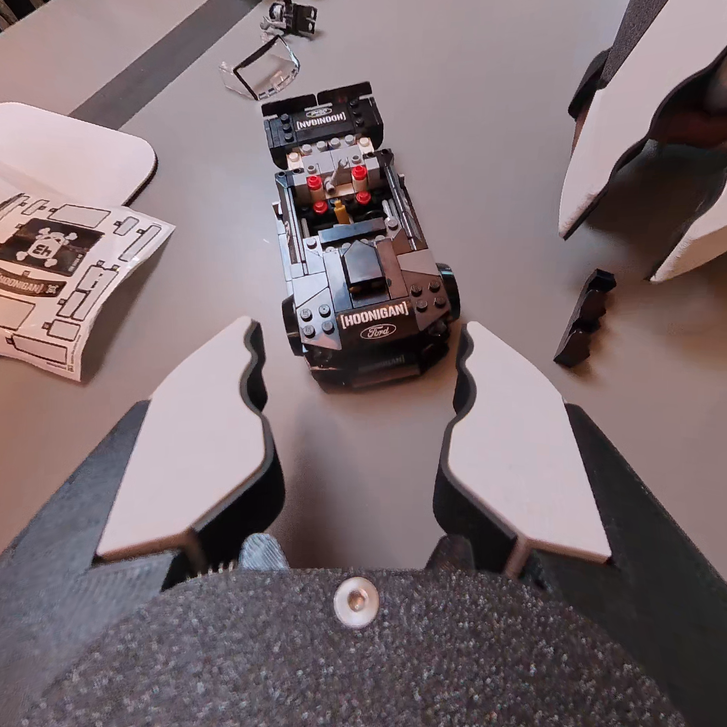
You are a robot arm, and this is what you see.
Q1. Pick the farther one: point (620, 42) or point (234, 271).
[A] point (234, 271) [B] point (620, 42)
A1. [A]

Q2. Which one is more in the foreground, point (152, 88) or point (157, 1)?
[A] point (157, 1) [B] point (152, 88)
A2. [B]

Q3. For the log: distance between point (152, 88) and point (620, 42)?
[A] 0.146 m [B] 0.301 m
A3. [B]

